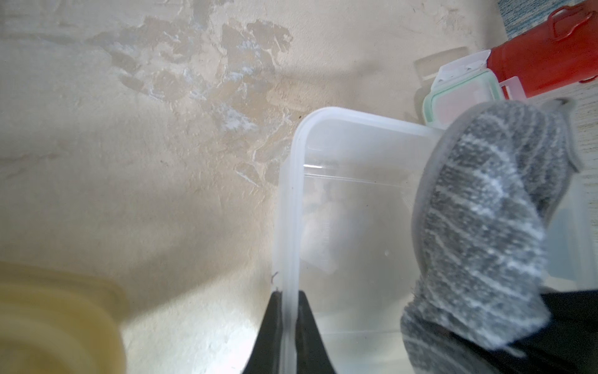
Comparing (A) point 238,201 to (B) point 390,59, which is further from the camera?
(B) point 390,59

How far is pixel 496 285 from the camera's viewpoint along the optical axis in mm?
82

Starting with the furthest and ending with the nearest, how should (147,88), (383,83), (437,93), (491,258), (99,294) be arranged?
(437,93), (383,83), (147,88), (99,294), (491,258)

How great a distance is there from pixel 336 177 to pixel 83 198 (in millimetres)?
161

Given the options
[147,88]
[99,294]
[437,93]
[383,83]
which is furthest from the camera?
[437,93]

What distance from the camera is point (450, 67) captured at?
0.882 feet

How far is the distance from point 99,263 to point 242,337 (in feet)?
0.294

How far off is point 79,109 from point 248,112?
0.092m

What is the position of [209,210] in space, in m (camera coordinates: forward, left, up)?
(0.133, 0.051, -0.017)

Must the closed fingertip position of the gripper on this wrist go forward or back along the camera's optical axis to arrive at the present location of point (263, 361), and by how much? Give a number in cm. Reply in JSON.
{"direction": "back", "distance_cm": 3.6}

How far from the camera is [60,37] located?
113mm

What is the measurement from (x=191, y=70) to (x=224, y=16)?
4.8cm

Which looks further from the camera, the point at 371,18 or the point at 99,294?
the point at 371,18

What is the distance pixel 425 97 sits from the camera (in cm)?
24.0

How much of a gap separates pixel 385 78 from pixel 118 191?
0.794 ft

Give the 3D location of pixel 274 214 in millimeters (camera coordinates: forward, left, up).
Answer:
(150, 11, -22)

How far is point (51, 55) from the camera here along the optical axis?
0.110 m

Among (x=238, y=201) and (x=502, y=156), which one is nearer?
(x=502, y=156)

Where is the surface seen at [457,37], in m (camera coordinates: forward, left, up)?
(0.290, -0.235, 0.188)

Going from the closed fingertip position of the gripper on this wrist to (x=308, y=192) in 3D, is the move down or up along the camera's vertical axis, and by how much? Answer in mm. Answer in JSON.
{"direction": "up", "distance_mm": 42}

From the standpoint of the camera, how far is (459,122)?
0.101 m

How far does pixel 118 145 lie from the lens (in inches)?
4.64

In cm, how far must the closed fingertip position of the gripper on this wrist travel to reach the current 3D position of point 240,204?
6.7

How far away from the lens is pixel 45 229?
101 millimetres

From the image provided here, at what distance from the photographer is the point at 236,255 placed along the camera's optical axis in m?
0.136

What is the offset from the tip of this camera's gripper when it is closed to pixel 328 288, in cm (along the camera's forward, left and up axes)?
(6.4, -2.9, -2.6)

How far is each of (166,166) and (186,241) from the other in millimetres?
44
